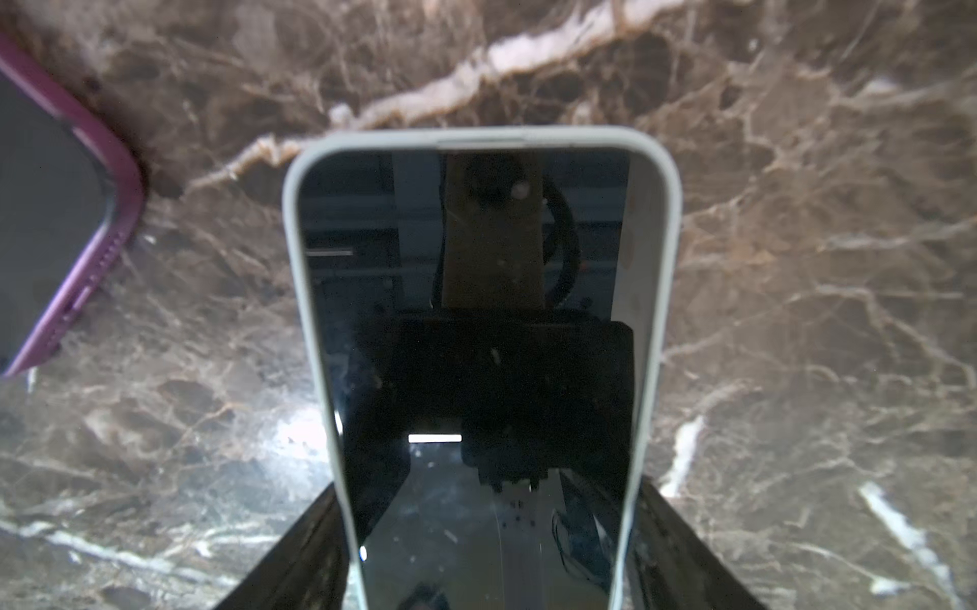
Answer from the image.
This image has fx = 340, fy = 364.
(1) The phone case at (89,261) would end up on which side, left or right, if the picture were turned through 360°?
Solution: Left
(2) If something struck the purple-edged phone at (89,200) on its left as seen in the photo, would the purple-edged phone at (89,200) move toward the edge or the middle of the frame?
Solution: The middle
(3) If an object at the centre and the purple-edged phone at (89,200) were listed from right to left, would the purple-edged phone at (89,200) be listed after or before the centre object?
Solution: After
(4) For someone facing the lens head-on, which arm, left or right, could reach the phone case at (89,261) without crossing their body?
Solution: Right
